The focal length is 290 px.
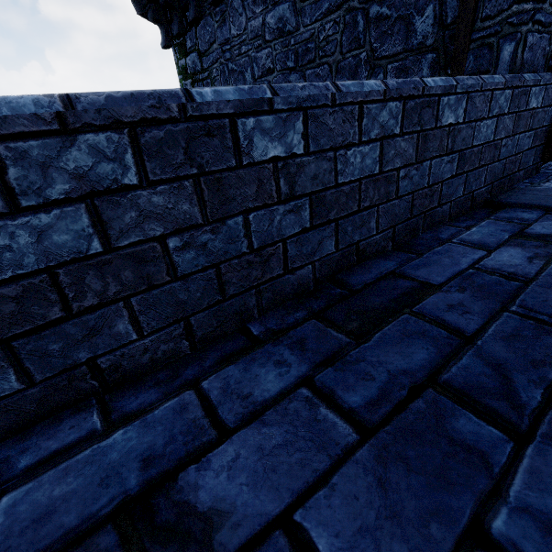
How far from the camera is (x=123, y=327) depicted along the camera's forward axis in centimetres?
112

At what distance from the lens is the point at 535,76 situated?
265cm

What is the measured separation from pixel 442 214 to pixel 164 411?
238 cm

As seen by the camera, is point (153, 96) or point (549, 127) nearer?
point (153, 96)

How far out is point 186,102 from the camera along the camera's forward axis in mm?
1012

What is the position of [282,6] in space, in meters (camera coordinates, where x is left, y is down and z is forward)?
(-0.10, -4.13, 4.49)

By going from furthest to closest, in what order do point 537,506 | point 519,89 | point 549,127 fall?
1. point 549,127
2. point 519,89
3. point 537,506

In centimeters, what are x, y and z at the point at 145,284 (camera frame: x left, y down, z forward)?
(50, 3, 112)

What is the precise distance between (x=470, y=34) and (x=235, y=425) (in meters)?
3.77

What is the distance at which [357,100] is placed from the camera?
1.47 metres

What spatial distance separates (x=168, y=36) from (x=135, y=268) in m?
9.30

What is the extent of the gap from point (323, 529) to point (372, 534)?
113 mm

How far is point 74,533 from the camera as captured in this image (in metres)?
0.75

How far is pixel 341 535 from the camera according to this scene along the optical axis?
0.69m

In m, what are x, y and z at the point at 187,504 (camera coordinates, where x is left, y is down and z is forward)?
(0.24, 0.61, 0.78)

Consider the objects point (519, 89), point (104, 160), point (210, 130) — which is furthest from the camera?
point (519, 89)

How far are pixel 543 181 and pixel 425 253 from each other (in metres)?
2.31

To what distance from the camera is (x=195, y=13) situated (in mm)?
6104

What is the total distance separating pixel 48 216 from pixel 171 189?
1.28ft

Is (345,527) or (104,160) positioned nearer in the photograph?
(345,527)

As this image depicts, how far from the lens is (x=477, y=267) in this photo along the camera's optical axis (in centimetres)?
172

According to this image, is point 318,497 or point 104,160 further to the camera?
point 104,160

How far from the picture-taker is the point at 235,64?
5891mm
